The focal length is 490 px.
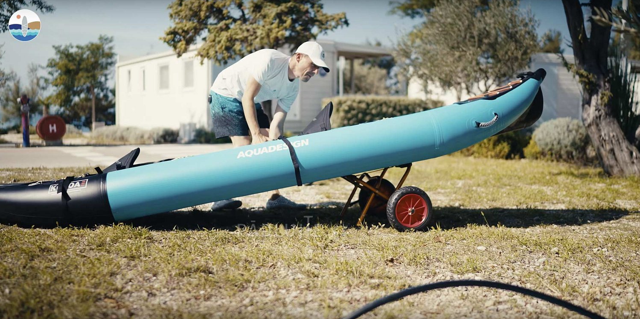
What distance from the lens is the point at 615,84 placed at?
349 inches

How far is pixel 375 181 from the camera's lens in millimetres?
4931

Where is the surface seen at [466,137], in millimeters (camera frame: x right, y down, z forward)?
(1452, -217, 4808)

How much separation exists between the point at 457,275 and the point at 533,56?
15120mm

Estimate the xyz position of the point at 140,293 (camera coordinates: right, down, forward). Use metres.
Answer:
(-1.10, 0.82, 2.98)

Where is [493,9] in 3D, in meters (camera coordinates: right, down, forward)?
(4.95, -4.28, 13.89)

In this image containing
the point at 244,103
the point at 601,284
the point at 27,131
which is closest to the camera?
the point at 601,284

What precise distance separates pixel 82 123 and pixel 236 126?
1657 centimetres

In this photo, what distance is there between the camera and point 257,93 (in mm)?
4779

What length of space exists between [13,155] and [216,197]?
5703 mm

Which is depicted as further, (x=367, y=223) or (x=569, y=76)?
(x=569, y=76)

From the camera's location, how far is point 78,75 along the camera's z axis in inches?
706

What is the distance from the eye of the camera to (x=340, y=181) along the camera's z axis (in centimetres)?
884

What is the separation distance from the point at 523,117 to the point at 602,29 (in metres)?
4.41

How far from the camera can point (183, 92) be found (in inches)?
743

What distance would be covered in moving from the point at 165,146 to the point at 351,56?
983 centimetres

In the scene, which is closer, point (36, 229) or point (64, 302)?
point (64, 302)

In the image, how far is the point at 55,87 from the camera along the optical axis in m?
13.5

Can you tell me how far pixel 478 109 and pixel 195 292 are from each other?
3.26m

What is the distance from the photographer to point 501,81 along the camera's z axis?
49.1ft

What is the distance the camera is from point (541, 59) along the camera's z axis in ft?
55.7

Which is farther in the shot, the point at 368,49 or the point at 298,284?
the point at 368,49

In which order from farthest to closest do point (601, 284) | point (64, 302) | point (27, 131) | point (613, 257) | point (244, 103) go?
point (27, 131) → point (244, 103) → point (613, 257) → point (601, 284) → point (64, 302)
